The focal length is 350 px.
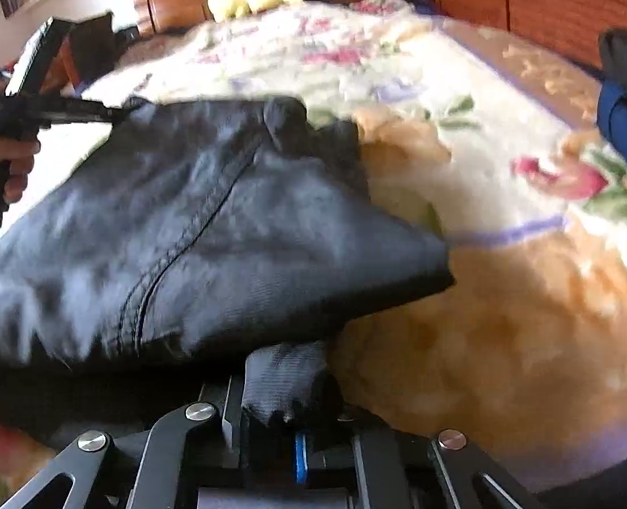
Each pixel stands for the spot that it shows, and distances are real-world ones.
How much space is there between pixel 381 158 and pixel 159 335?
0.253m

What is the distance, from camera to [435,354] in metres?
0.154

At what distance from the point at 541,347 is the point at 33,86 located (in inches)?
16.75

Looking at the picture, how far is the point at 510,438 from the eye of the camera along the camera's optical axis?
4.68 inches

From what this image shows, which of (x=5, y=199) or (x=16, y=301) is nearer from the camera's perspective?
(x=16, y=301)

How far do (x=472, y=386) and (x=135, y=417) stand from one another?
0.151 metres

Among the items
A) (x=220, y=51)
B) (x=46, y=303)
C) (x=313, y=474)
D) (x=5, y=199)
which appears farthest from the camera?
(x=220, y=51)

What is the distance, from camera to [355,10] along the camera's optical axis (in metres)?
1.245

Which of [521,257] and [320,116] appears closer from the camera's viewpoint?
[521,257]

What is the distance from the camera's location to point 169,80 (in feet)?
2.656

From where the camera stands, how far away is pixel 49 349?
10.9cm

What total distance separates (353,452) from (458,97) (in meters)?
0.451

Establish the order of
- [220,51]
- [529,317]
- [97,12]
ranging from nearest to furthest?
1. [529,317]
2. [220,51]
3. [97,12]

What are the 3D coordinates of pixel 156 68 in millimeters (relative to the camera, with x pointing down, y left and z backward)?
(-668, 540, -1028)

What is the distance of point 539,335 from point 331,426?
0.424 ft

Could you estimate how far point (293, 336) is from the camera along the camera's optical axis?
9.8cm

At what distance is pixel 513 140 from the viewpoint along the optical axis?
0.975 feet

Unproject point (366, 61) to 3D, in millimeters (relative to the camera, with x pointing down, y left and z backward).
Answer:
(-364, -110, -592)

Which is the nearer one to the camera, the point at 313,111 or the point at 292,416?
the point at 292,416

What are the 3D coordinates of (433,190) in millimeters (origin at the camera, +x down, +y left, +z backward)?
(-48, -93, -255)

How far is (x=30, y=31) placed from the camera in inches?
53.41

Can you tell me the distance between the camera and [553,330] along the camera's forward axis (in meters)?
0.147

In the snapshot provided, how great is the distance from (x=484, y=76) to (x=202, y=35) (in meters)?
1.303
